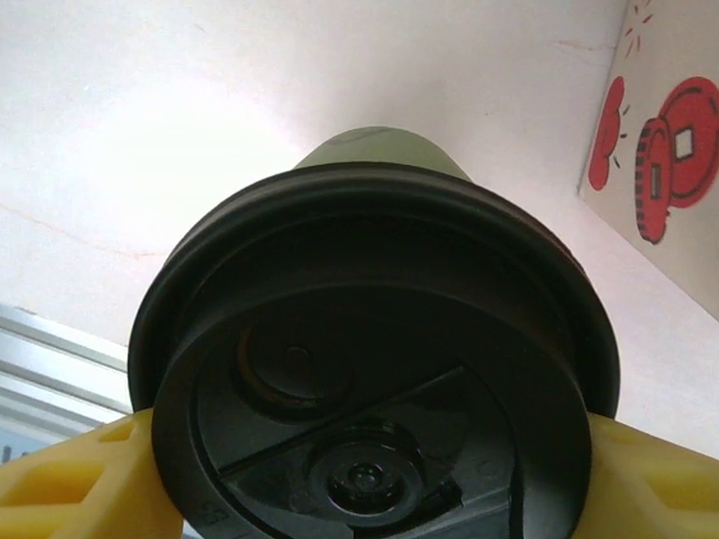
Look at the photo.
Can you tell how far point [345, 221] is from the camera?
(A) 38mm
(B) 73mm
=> (B) 73mm
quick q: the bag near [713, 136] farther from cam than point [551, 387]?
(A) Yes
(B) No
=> (A) Yes
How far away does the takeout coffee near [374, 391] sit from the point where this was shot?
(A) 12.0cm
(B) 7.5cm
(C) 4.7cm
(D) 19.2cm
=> (B) 7.5cm
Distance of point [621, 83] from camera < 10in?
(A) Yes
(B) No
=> (A) Yes
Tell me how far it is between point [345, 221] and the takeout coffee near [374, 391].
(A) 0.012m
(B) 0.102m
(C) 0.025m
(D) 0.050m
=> (C) 0.025m
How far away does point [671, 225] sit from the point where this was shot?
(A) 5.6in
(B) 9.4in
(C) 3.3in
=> (A) 5.6in
